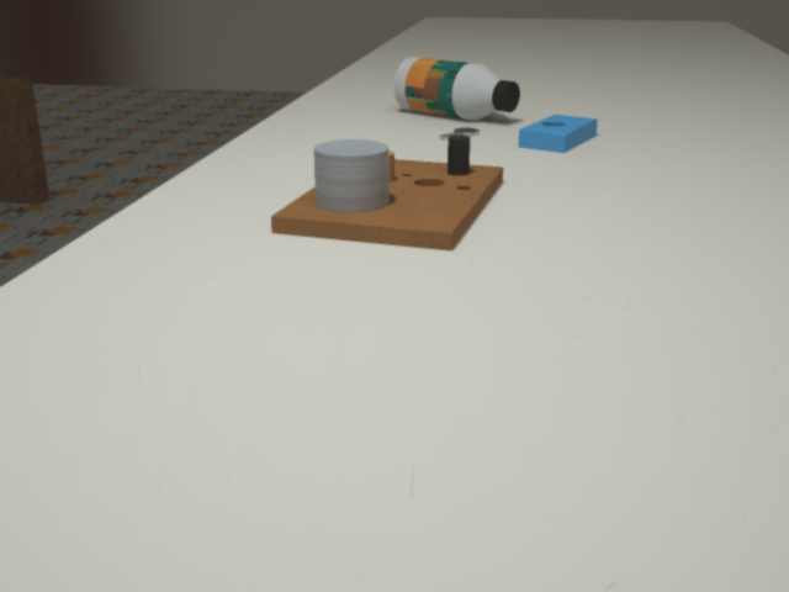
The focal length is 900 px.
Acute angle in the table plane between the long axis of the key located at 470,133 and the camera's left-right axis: 43°
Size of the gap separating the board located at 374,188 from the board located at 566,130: 11.5 centimetres
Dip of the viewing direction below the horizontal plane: 22°
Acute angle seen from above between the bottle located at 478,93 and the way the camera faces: 49°
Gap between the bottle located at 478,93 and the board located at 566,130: 4.6 centimetres
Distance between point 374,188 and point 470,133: 29.2 centimetres
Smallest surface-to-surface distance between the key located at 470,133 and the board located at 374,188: 13.1 centimetres
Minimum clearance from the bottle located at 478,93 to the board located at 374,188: 20.2 centimetres
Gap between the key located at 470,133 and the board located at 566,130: 5.3 centimetres
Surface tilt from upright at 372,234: 0°
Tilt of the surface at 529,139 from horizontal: 90°
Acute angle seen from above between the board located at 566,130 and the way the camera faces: 31°
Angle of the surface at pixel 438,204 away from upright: 90°
